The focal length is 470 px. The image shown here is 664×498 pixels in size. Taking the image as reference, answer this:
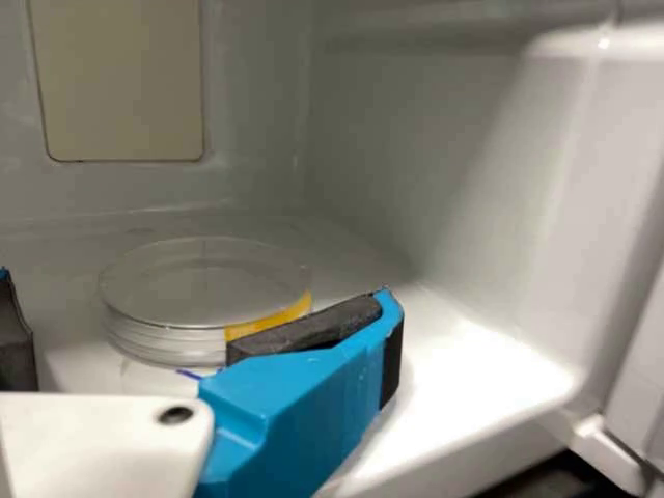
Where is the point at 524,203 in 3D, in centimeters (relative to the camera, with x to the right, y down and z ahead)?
(9.1, -1.9, 21.8)

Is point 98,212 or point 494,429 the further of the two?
point 98,212

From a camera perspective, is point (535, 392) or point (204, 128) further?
point (204, 128)

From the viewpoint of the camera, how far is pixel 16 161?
32.5 cm

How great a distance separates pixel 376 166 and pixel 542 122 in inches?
5.33

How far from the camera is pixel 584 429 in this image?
7.89 inches

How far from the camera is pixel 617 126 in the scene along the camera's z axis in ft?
0.58

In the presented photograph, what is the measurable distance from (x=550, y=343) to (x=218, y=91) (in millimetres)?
305

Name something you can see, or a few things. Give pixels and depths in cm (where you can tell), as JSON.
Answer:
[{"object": "clear petri dish", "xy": [202, 296]}, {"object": "incubator", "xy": [488, 363], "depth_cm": 21.1}]

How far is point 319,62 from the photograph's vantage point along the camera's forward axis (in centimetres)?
38.6

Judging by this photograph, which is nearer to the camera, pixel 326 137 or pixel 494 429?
pixel 494 429

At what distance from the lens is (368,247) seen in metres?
0.34

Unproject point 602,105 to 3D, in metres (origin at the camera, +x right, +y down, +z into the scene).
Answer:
(0.105, -0.054, 0.180)

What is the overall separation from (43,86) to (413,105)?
0.25 meters

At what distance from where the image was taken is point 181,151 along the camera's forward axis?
0.38m

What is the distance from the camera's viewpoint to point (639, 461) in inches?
7.31

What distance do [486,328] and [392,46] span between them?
0.598 ft

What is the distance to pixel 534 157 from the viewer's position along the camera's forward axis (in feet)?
0.69
